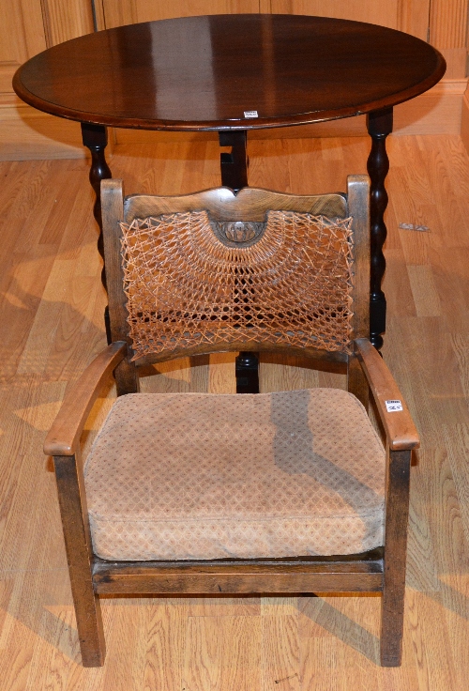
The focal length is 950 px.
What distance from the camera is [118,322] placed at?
1.91m

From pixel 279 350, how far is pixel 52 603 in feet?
2.37

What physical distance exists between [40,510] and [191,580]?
0.68 meters

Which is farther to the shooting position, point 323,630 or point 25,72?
point 25,72

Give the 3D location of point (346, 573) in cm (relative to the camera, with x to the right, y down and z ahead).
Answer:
(20, 40, 169)

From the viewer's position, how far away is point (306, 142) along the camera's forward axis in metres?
4.27

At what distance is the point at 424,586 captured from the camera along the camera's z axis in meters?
2.02

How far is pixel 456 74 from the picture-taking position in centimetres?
412

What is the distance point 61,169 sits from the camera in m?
4.14

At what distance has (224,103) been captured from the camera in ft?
7.14

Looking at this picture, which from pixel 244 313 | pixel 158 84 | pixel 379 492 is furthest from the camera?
pixel 158 84

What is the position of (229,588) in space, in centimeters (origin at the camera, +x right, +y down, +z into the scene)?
(-1, 44, 171)

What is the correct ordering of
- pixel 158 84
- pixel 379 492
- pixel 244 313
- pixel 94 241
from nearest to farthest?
pixel 379 492 → pixel 244 313 → pixel 158 84 → pixel 94 241

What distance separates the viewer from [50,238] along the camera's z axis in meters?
3.53

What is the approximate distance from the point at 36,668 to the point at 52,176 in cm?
261

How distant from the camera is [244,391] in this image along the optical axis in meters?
2.56

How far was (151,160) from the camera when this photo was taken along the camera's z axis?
4.15 m

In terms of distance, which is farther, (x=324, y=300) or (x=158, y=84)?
(x=158, y=84)

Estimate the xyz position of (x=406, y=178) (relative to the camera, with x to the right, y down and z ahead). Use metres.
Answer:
(0.69, -0.67, 3.83)

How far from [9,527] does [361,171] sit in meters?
2.29

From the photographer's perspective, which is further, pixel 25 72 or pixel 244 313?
pixel 25 72

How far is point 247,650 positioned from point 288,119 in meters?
1.12

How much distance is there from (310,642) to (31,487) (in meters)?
0.82
